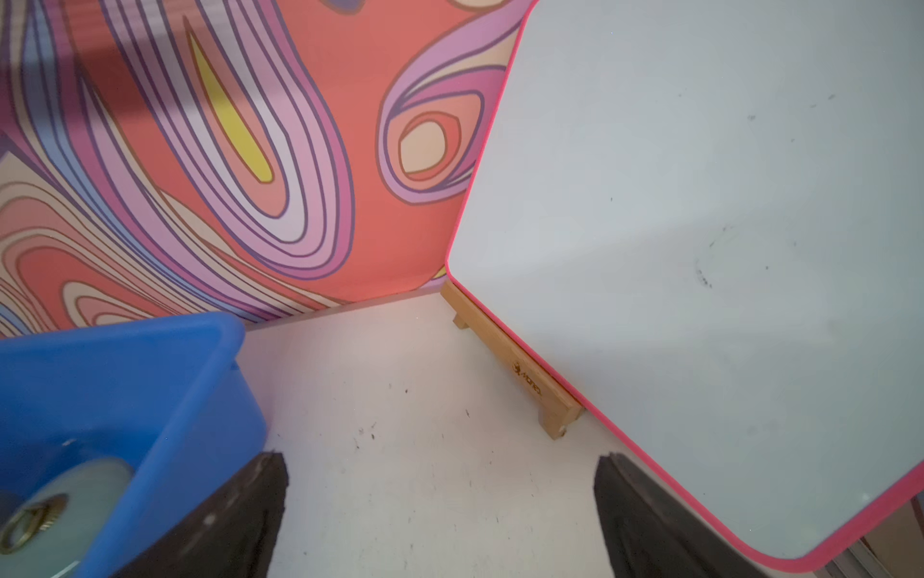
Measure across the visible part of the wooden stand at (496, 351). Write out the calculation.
Real size: about 17.9 cm
Opposite edges: (444, 299), (568, 423)
Size in the image = sqrt((568 - 444)^2 + (423 - 299)^2) = 175 px
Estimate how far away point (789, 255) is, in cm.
17.2
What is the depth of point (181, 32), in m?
0.316
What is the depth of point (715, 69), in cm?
19.6
